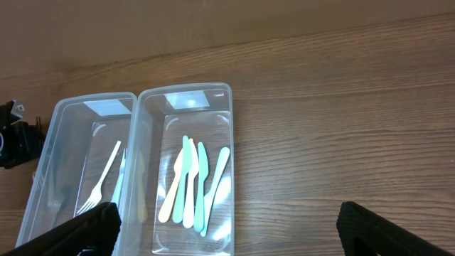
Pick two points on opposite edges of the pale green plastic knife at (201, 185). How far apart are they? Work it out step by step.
Real size ≈ 16.5 cm
Edge pixels: (199, 232), (203, 146)
Size in the image = √((203 - 199)² + (232 - 146)²) = 86 px
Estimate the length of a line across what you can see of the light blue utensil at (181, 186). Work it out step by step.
Real size ≈ 16.7 cm
Edge pixels: (177, 223), (188, 140)
Size in the image = √((188 - 177)² + (223 - 140)²) = 84 px
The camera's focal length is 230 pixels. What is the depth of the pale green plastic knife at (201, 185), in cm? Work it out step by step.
Depth = focal length · real size / size in the image = 230 · 16.5 / 86 = 44.1 cm
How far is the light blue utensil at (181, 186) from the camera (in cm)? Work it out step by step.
Depth = focal length · real size / size in the image = 230 · 16.7 / 84 = 45.7 cm
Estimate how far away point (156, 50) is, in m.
0.599
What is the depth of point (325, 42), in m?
0.544
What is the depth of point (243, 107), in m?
0.517
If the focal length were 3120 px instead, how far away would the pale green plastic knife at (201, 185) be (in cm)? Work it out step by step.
Depth = focal length · real size / size in the image = 3120 · 16.5 / 86 = 598.6 cm
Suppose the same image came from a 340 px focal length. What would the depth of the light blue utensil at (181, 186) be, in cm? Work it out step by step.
Depth = focal length · real size / size in the image = 340 · 16.7 / 84 = 67.6 cm
